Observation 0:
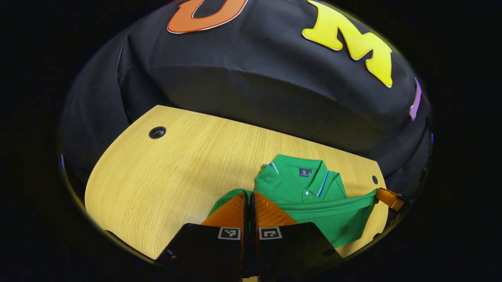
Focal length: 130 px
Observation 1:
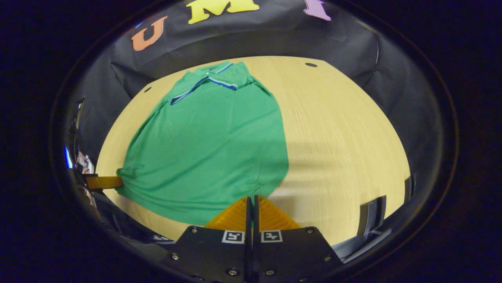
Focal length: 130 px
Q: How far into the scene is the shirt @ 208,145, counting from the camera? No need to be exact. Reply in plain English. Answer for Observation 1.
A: The distance between the lens and the shirt @ 208,145 is 205 mm.
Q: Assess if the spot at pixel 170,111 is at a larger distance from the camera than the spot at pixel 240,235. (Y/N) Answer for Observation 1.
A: Y
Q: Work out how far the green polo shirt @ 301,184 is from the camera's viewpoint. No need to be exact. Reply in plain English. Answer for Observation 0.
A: The camera depth at the green polo shirt @ 301,184 is 254 mm.
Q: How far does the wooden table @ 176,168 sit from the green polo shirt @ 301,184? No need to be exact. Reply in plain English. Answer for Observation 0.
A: The wooden table @ 176,168 lies at a distance from the green polo shirt @ 301,184 of about 279 mm.
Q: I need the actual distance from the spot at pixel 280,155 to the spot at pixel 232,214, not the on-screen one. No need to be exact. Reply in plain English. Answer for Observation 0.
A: The estimated distance from the spot at pixel 232,214 to the spot at pixel 280,155 is 234 mm.
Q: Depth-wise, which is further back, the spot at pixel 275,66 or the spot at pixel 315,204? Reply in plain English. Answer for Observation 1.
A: Of the spot at pixel 275,66 and the spot at pixel 315,204, the one with the larger depth is the spot at pixel 275,66.
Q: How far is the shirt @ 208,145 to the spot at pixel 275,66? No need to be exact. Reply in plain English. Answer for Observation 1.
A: A string stretched from the shirt @ 208,145 to the spot at pixel 275,66 would measure 415 mm.
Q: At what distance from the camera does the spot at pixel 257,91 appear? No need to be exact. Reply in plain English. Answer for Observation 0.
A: The camera sees the spot at pixel 257,91 at a depth of 310 mm.
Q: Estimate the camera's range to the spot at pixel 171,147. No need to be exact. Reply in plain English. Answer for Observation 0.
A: From where the picture was taken, the spot at pixel 171,147 is about 268 mm away.
